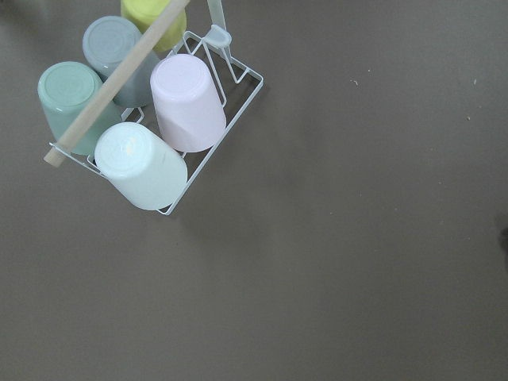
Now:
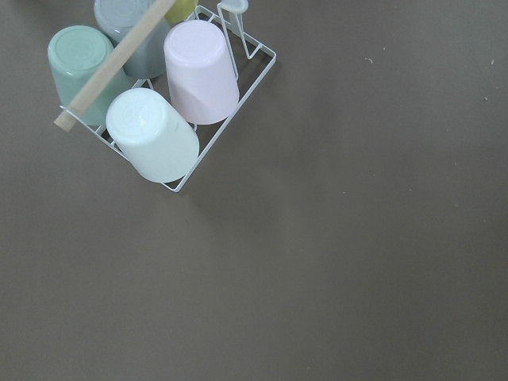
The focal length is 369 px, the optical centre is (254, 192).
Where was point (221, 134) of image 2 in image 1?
[209, 159]
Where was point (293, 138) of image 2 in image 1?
[281, 160]
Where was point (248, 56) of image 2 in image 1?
[236, 81]
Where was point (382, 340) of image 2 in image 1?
[371, 359]
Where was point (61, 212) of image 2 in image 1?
[55, 237]
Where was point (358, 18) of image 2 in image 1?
[343, 41]
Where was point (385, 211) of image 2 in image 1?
[372, 231]
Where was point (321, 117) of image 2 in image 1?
[308, 139]
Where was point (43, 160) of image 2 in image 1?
[37, 186]
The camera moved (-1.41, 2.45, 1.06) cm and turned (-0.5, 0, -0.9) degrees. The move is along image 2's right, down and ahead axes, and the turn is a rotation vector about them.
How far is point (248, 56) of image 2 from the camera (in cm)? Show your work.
In image 1: (236, 81)
Lens distortion: small
Without the rotation = (236, 81) rotated by (0.5, 0, 0.9) degrees = (238, 77)
Shift in y = 77 − 56 = 21 px
Pixels from centre = 77 − 192 = -115 px
Depth = (focal length × move down − pixels from centre × move ahead) / shift = (369 × 2.45 − (-115) × 1.06) / 21 = (904.05 − (-121.9)) / 21 = 1025.95 / 21 = 48.9 cm
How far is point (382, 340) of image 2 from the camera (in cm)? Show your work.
In image 1: (371, 359)
Lens distortion: small
Without the rotation = (371, 359) rotated by (0.5, 0, 0.9) degrees = (368, 357)
Shift in y = 357 − 340 = 17 px
Pixels from centre = 357 − 192 = 165 px
Depth = (focal length × move down − pixels from centre × move ahead) / shift = (369 × 2.45 − 165 × 1.06) / 17 = (904.05 − 174.9) / 17 = 729.15 / 17 = 42.9 cm
